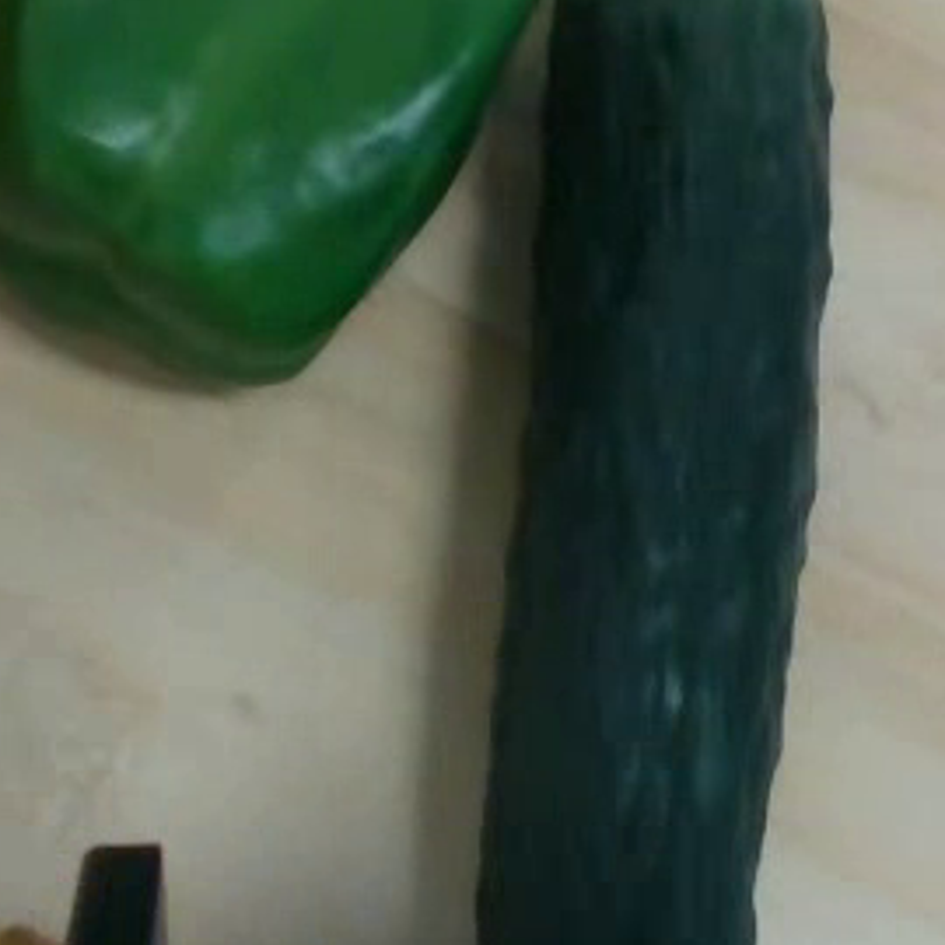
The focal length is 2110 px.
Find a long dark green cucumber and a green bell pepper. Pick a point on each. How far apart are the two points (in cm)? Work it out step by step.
Long dark green cucumber: at (687, 99), depth ≈ 28.1 cm
Green bell pepper: at (253, 19), depth ≈ 25.8 cm
Gap across the image ≈ 5.7 cm
Depth gap = 28.1 - 25.8 = 2.3 cm
Total distance = √(gap across the image² + depth gap²) = √(5.7² + 2.3²) = 6.1 cm
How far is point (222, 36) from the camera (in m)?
0.257
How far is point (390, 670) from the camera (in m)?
0.299
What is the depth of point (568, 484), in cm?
27.5
